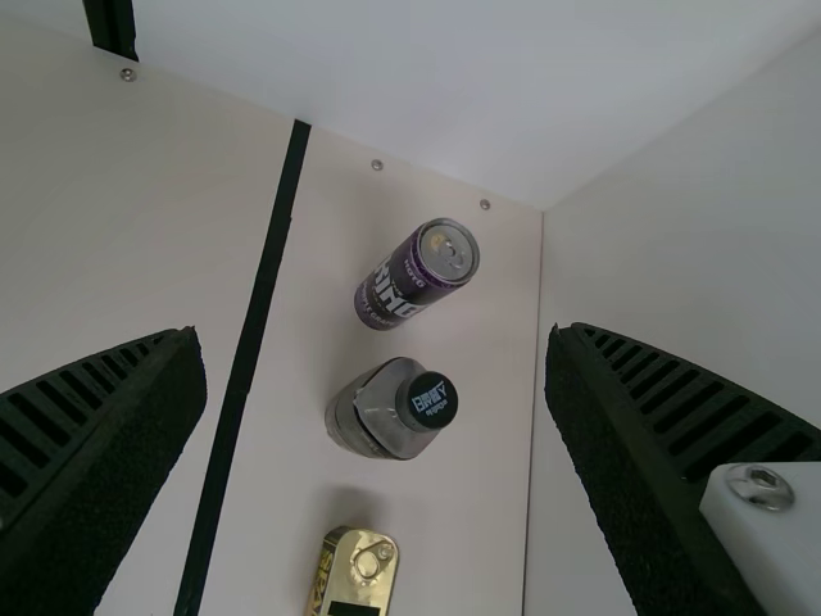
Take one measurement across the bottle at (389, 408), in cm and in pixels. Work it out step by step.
Actual size ≈ 7.2 cm
Opposite edges: (359, 378), (427, 445)
Size in pixels = √((427 − 359)² + (445 − 378)²) = 95 px
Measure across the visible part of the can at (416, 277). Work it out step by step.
Actual size ≈ 5.3 cm
Opposite edges: (392, 251), (437, 299)
Size in pixels = √((437 − 392)² + (299 − 251)²) = 66 px
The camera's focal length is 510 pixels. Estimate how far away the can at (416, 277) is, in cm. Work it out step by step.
Depth = focal length × actual size / size in pixels = 510 × 5.3 / 66 = 41.0 cm
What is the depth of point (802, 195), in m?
0.346
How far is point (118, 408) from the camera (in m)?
0.075
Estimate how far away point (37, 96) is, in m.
0.441
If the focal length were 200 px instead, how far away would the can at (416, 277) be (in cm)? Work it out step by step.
Depth = focal length × actual size / size in pixels = 200 × 5.3 / 66 = 16.1 cm
